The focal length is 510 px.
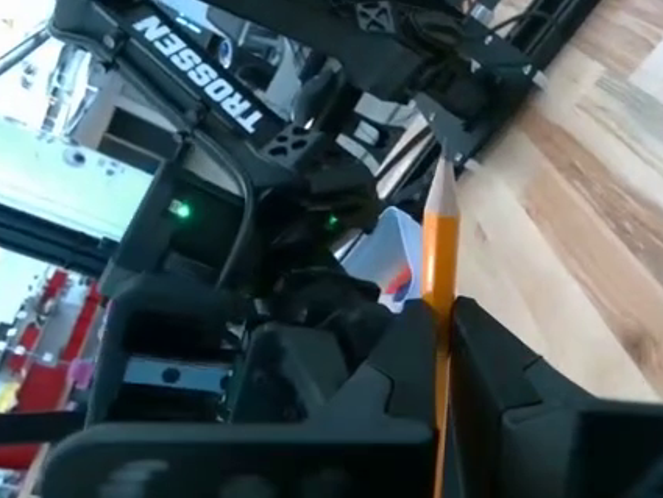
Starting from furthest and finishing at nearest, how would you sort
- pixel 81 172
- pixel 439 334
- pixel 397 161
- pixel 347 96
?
pixel 81 172 → pixel 347 96 → pixel 397 161 → pixel 439 334

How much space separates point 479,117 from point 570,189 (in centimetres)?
14.8

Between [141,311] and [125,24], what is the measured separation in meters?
0.207

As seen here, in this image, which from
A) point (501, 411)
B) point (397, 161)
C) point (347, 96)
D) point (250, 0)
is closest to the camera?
point (501, 411)

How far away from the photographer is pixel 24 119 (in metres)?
4.043

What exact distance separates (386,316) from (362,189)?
0.344 feet

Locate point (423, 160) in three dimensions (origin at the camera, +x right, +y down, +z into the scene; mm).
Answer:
(109, -105, 588)

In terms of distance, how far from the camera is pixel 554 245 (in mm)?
394

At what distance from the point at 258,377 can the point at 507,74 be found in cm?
42.9

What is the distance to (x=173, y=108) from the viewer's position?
31.8 cm

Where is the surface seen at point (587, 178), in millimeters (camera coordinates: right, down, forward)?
(205, -56, 388)

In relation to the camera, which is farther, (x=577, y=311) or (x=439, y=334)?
(x=577, y=311)

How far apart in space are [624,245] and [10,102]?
463.2cm

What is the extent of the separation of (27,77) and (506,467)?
485.1 cm

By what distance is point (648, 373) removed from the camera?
29.1cm

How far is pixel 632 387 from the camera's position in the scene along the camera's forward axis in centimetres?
29.7

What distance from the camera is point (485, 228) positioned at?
47.8 cm

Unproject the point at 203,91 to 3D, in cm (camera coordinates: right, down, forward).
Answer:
(-7.6, -9.4, 31.0)

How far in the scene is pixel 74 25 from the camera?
31.8 cm

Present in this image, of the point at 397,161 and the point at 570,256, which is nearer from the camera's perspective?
the point at 570,256

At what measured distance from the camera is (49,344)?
4149 mm

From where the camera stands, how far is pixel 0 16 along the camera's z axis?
12.561ft

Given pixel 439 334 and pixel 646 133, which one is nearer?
pixel 439 334
